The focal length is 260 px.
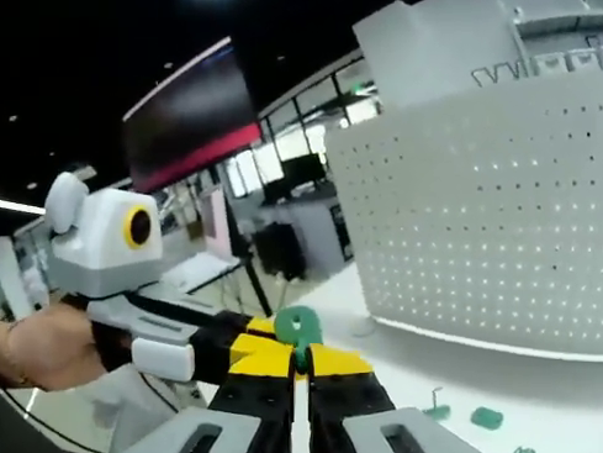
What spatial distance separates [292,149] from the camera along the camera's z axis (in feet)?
16.534

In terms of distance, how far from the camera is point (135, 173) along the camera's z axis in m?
0.834

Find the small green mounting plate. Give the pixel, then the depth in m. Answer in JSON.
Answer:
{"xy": [297, 325], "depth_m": 0.128}

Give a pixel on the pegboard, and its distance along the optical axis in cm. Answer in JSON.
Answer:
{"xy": [518, 240], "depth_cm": 23.5}

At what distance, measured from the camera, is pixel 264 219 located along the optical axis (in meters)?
3.150

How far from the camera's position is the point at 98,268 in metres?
0.109

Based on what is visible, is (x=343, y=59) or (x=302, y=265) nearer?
(x=302, y=265)

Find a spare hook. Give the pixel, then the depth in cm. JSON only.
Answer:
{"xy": [435, 411], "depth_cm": 24.6}

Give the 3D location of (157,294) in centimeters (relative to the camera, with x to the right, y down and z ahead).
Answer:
(-10.1, 4.8, 15.8)

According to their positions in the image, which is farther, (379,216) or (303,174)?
(303,174)

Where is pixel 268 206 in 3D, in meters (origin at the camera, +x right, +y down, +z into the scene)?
(-0.394, -0.234, 3.083)

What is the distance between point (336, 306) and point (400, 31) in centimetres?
291.1

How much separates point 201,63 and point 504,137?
30.10 inches

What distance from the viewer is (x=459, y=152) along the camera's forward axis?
0.862 feet

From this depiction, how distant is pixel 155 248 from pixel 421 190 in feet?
1.037

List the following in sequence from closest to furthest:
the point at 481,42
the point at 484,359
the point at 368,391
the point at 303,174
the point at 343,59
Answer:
the point at 368,391 → the point at 484,359 → the point at 481,42 → the point at 303,174 → the point at 343,59

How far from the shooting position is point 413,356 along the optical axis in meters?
0.367

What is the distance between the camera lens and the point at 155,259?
0.543 feet

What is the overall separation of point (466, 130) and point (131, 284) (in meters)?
0.352

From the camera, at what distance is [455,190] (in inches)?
11.26
